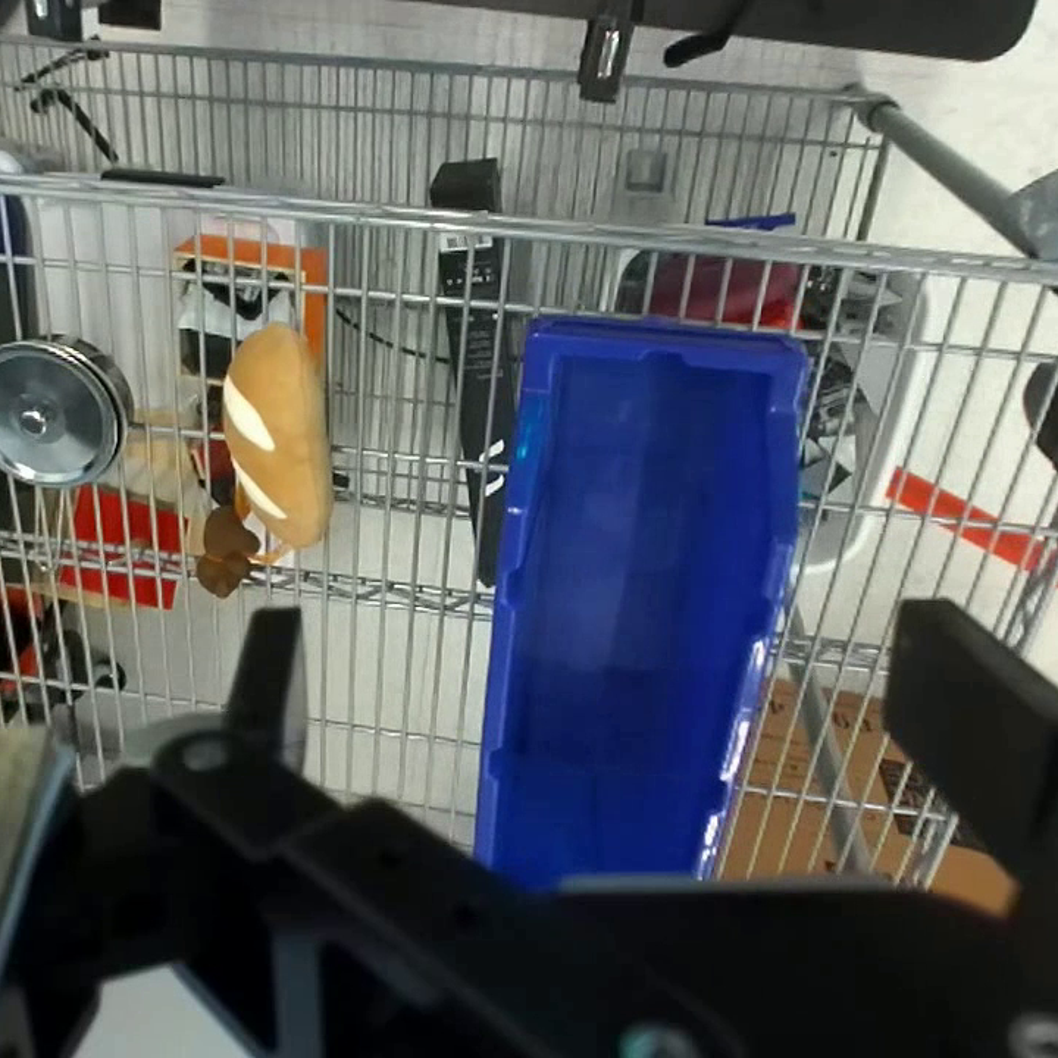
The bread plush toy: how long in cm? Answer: 12.8cm
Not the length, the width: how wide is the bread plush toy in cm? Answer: 5.8cm
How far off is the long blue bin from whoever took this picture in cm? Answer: 62.6cm
